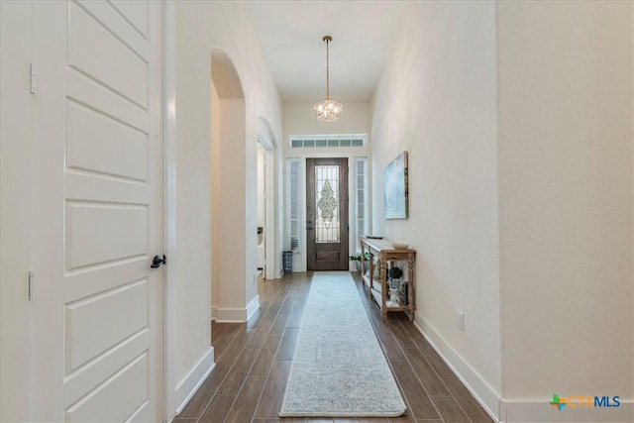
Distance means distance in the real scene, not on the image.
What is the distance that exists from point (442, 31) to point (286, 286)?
13.2ft

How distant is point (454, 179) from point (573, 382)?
1.35 metres

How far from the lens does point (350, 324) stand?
328cm

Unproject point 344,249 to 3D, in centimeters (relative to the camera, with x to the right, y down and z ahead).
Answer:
(57, 79, 668)

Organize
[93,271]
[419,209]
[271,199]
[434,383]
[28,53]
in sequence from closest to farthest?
[28,53], [93,271], [434,383], [419,209], [271,199]

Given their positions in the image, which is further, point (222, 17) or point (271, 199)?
point (271, 199)

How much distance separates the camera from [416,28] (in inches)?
128

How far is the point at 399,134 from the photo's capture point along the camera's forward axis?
4012 millimetres

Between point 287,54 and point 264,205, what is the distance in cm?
265

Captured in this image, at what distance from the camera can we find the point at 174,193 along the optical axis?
184 centimetres

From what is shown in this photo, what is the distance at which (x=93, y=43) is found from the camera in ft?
4.10

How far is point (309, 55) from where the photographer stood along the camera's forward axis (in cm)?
466

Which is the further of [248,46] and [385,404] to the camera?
[248,46]

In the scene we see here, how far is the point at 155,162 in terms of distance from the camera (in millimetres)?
1668

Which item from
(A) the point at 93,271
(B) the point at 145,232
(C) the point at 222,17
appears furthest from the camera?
(C) the point at 222,17

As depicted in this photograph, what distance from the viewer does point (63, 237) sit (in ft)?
3.66

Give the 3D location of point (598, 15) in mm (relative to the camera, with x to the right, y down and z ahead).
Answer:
(1480, -1030, 1673)

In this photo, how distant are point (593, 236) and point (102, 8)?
8.34 ft

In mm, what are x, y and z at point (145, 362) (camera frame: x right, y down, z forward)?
(-854, 748, 1582)

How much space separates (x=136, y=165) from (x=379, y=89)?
4.73 metres

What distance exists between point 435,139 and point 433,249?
96cm

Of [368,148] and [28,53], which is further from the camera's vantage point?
[368,148]

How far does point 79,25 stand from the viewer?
1.18 m
